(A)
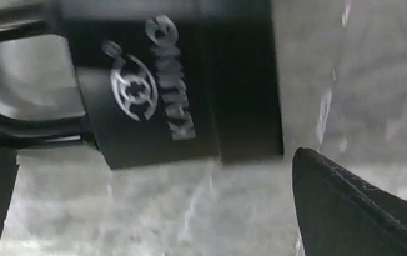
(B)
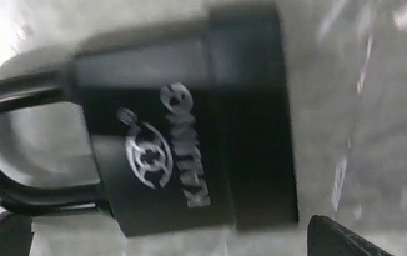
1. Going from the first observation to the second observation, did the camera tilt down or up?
up
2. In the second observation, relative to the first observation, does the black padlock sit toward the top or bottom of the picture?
bottom
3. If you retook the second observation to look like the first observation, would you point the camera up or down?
down
